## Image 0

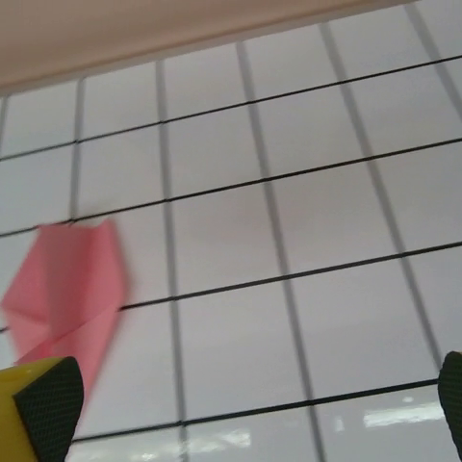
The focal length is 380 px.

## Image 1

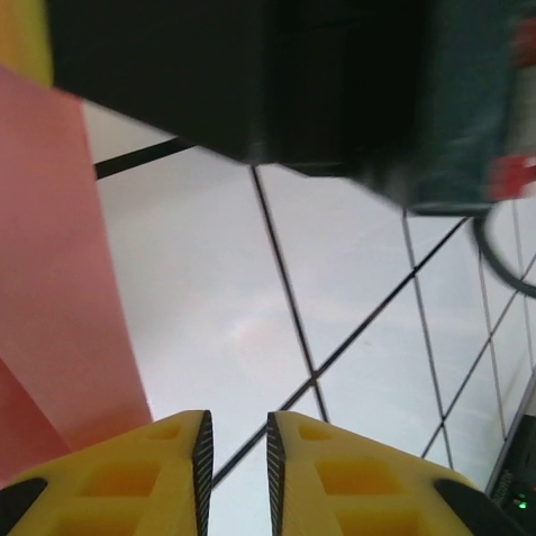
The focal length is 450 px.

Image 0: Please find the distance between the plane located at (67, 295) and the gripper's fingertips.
That's about 29.3 cm.
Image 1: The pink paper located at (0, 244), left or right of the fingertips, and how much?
Something like 5.2 cm to the left.
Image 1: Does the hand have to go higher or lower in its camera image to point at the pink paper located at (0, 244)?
Head up to aim at the pink paper located at (0, 244).
